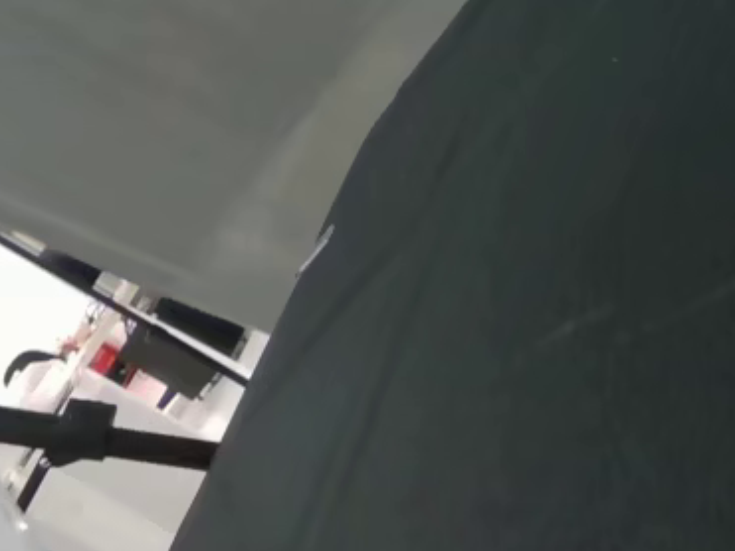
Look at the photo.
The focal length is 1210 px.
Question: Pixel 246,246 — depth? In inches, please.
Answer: 80.3 in

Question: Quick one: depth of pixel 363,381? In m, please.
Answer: 0.484 m

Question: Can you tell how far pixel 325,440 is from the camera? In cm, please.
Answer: 48.6 cm

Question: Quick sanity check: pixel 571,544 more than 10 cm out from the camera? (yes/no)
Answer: yes

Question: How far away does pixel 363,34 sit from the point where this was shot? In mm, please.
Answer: 1574 mm

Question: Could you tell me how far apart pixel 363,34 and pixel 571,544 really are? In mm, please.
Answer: 1375 mm

